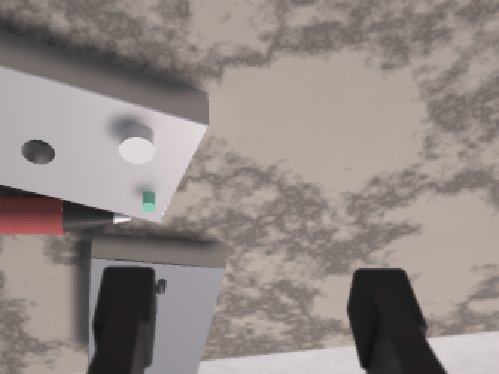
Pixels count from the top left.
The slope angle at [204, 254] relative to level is 90 deg.
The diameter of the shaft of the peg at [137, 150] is 1.3 cm.
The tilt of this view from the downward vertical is 46 deg.
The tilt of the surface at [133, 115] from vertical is 89 deg.
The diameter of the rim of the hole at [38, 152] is 1.2 cm.
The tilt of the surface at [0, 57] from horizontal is 89 deg.
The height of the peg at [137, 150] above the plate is 0.7 cm.
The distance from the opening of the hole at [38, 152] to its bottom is 1.1 cm.
